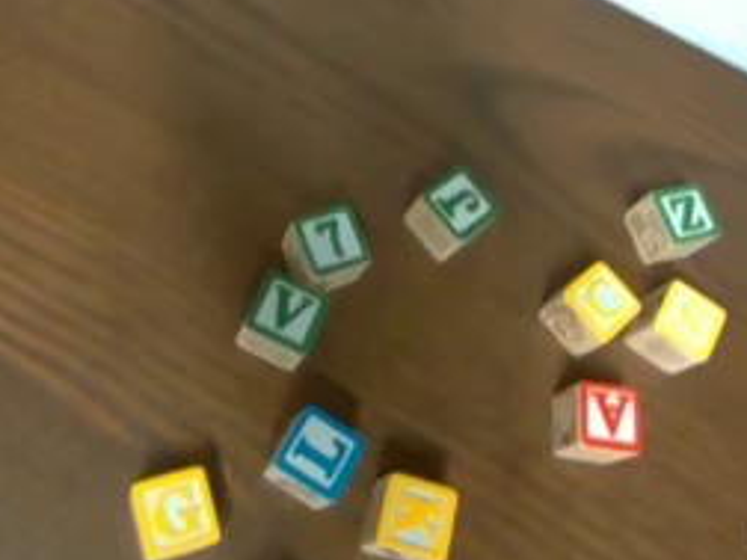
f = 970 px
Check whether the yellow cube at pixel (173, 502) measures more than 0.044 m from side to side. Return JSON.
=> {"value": false}
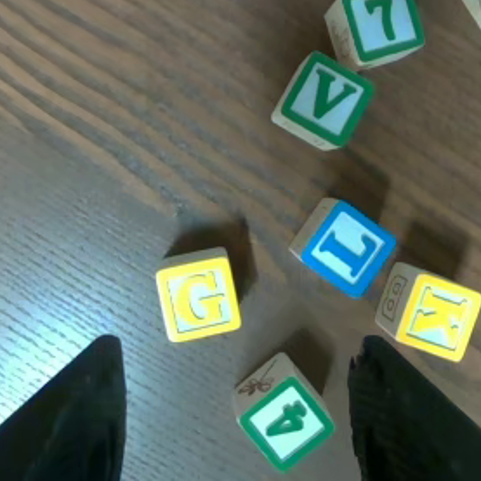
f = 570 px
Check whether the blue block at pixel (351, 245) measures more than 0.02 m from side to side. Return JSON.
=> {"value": true}
